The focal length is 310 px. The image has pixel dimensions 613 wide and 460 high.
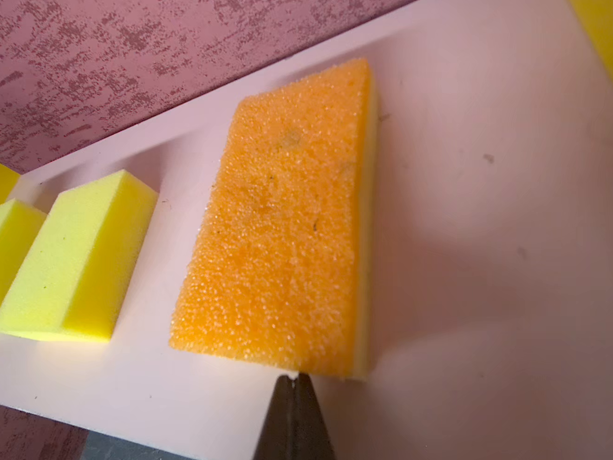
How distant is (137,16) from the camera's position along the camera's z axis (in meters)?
0.275

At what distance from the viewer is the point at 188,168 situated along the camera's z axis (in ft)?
0.633

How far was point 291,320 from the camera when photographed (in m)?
0.096

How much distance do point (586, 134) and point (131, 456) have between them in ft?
2.602

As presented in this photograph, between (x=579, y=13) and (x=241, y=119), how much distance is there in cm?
13.8

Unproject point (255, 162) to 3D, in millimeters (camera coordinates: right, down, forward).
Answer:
(-22, -27, 131)

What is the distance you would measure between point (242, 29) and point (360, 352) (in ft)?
0.954

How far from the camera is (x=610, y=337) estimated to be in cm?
8.0

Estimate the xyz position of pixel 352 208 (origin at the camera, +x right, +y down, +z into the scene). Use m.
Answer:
(0.015, -0.007, 0.103)

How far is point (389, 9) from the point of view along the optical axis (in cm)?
26.2

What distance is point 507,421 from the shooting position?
8.2 centimetres

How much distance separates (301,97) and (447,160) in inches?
2.56

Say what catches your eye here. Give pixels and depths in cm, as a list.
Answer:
- orange sponge (282, 233): 11.0 cm

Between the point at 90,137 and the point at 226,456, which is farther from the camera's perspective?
the point at 90,137

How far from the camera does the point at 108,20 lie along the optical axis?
0.918ft

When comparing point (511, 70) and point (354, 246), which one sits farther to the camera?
point (511, 70)

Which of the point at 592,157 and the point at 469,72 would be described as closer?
the point at 592,157

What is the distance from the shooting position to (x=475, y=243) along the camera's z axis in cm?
10.2
